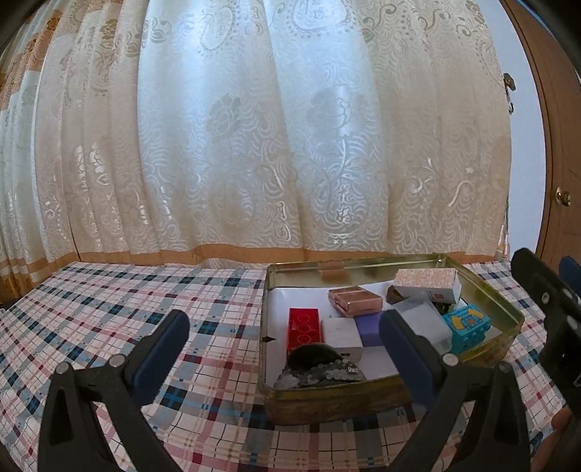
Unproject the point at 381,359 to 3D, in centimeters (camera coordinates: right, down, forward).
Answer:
(9.1, 12.1, 19.0)

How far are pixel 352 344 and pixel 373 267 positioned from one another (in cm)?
15.5

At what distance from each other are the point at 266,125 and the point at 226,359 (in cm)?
30.7

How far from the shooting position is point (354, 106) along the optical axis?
0.292 metres

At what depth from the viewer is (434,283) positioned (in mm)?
208

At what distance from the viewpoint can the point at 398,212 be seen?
360 millimetres

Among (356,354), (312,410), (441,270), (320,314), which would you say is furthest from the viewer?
(320,314)

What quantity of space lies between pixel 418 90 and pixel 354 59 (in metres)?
0.116

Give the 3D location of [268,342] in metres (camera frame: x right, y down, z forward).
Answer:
(-0.022, 0.110, 0.218)

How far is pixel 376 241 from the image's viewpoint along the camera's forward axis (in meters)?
0.373

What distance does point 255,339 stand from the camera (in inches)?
9.21

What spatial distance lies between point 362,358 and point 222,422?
0.468ft

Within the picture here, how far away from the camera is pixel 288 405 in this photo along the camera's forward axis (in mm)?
117

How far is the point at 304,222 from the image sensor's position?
38.1 cm

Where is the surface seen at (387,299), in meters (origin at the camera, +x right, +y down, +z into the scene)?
(0.132, 0.084, 0.280)

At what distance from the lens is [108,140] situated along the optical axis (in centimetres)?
32.2

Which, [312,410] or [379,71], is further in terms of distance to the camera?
[379,71]

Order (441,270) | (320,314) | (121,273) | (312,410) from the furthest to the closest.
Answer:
1. (121,273)
2. (320,314)
3. (441,270)
4. (312,410)

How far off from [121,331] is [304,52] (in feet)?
1.572

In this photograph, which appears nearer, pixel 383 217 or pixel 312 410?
pixel 312 410

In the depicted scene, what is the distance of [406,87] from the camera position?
0.931ft

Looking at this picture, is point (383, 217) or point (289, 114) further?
point (383, 217)

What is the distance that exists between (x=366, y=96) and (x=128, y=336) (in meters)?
0.465
